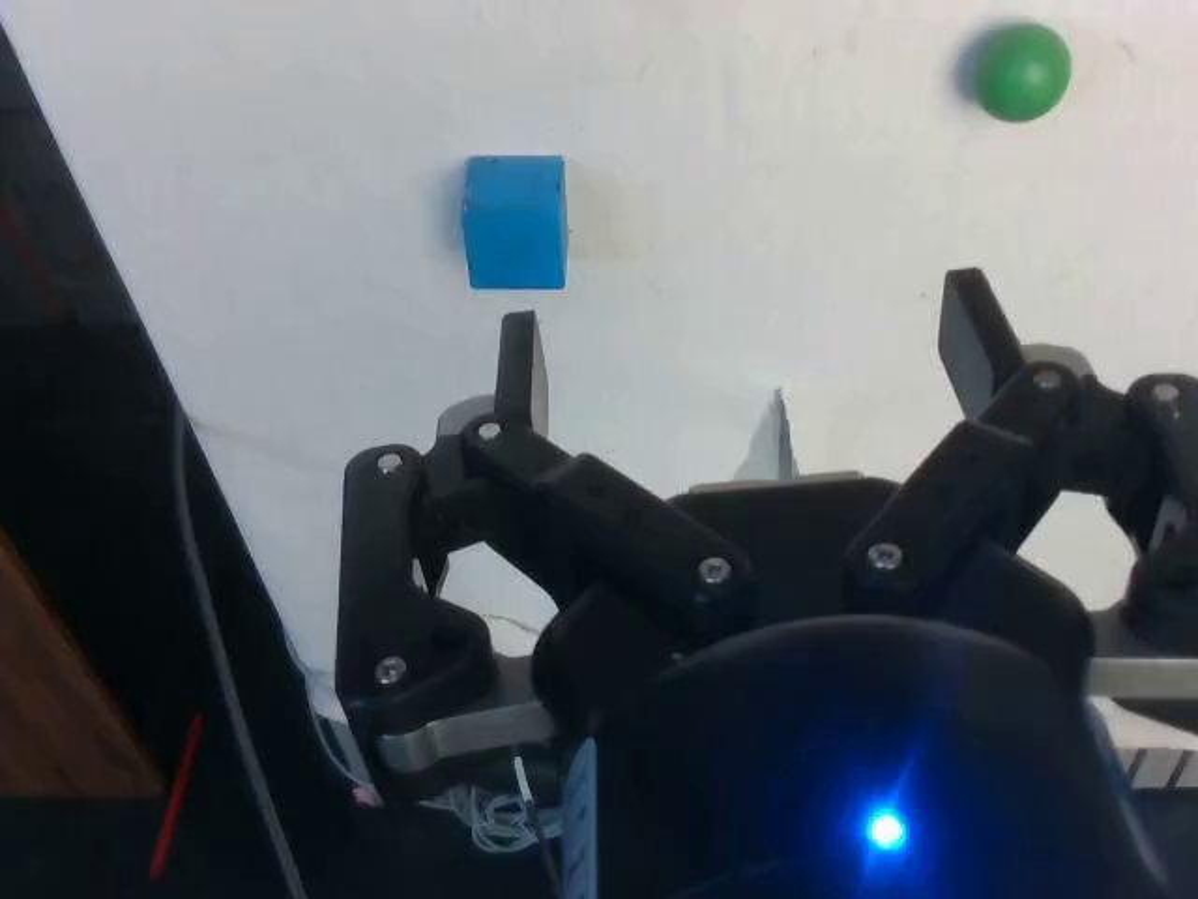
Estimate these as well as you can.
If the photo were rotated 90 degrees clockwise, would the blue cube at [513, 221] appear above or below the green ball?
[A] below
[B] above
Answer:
[B]
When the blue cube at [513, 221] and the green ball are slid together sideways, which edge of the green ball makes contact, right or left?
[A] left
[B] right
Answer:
[A]
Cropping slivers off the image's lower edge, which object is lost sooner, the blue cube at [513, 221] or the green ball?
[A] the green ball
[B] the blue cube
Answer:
[B]
